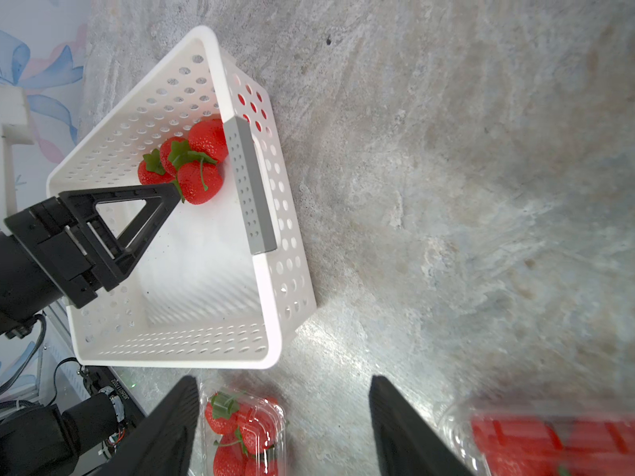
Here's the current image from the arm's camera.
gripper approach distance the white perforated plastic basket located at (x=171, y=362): 8.4 centimetres
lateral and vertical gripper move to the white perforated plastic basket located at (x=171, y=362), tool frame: left by 9.3 centimetres, then down by 8.8 centimetres
